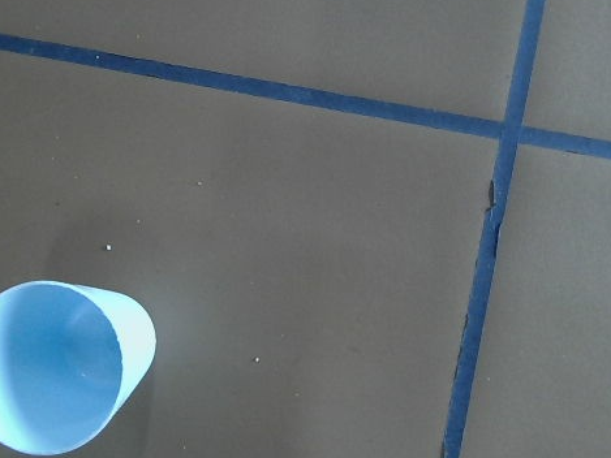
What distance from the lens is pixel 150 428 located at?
13.61 inches

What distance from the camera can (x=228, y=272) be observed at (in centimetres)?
34.7

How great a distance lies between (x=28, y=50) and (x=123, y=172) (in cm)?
9.6

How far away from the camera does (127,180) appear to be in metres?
0.351

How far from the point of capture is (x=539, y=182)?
0.342 meters

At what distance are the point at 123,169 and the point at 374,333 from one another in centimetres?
17.4

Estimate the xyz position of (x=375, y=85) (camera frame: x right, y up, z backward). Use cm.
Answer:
(4.0, 8.3, -34.7)

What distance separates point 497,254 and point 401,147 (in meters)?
0.080

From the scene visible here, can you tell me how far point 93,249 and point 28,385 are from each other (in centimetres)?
8.5

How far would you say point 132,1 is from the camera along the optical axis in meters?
0.354

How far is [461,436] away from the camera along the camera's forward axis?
33.9 centimetres

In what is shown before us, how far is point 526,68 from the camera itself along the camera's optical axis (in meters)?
0.344

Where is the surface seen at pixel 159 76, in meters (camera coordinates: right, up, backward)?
(-0.086, 0.091, -0.352)

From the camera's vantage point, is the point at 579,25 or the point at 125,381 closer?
the point at 125,381

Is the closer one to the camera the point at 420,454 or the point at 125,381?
the point at 125,381

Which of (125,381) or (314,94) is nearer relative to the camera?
(125,381)

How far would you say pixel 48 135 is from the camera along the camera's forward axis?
1.159ft

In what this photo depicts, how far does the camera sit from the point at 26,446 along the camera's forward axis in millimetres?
263

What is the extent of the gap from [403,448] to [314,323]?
0.084m

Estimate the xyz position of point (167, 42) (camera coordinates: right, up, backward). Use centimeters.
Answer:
(-8.2, 11.1, -35.2)

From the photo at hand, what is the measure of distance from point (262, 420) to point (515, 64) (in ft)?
0.814
